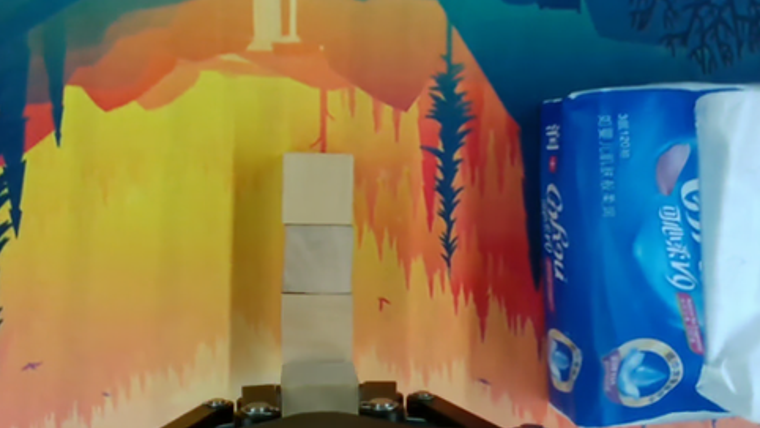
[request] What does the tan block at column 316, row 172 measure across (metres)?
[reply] 0.029 m or so.
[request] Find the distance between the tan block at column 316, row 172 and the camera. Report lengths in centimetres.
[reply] Depth: 29.3 cm.
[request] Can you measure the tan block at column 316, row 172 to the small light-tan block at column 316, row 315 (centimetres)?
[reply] approx 5.9 cm
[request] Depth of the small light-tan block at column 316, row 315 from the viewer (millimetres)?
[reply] Maybe 295 mm.
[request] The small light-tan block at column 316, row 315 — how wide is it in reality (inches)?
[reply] roughly 1.2 in
